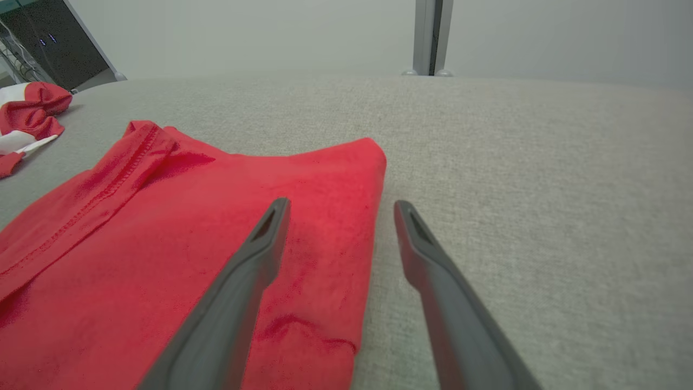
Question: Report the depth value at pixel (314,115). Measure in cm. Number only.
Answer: 24.9

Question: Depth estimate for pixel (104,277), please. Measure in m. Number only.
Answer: 0.117

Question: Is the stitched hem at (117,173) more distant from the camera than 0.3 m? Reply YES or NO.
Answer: NO

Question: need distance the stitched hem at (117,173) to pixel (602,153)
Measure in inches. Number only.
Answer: 12.4

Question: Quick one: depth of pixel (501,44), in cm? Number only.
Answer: 47.4

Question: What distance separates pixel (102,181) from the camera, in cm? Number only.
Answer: 15.2

